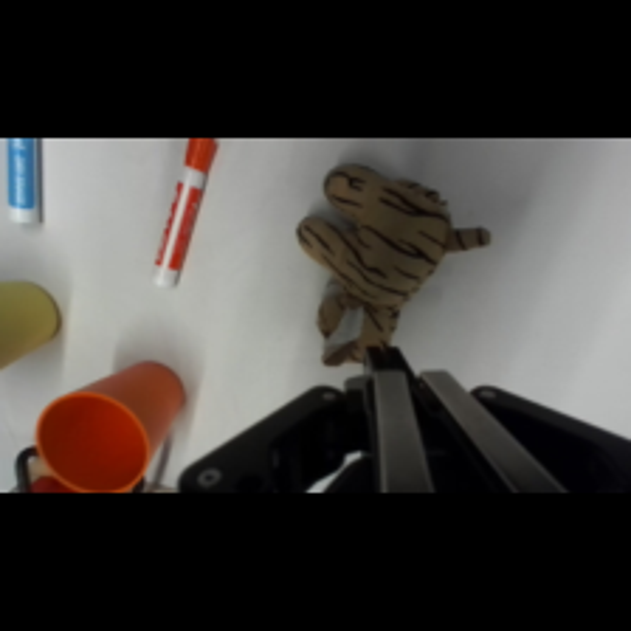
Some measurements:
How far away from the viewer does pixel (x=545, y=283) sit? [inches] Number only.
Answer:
10.6
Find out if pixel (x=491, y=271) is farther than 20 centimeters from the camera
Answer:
yep
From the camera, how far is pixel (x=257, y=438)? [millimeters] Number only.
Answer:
91
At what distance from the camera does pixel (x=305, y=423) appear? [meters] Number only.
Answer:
0.099
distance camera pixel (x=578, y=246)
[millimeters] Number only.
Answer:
262
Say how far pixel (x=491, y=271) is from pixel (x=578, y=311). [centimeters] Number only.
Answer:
7.9
